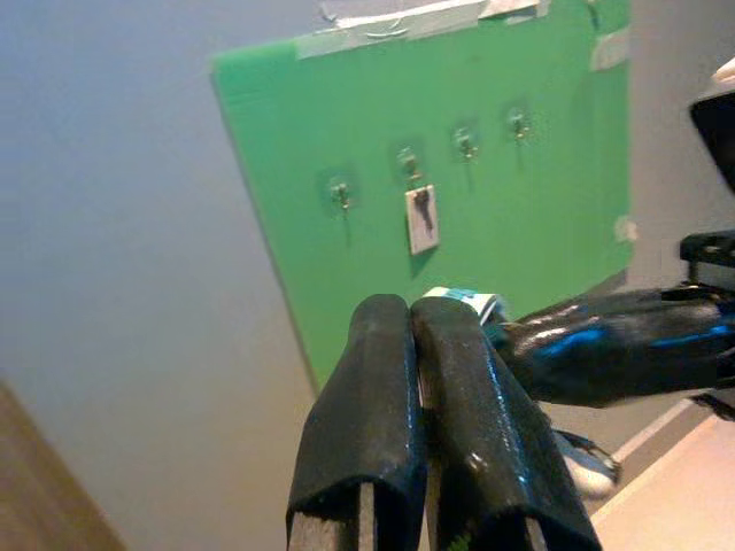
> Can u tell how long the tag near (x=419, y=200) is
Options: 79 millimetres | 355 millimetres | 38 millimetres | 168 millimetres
79 millimetres
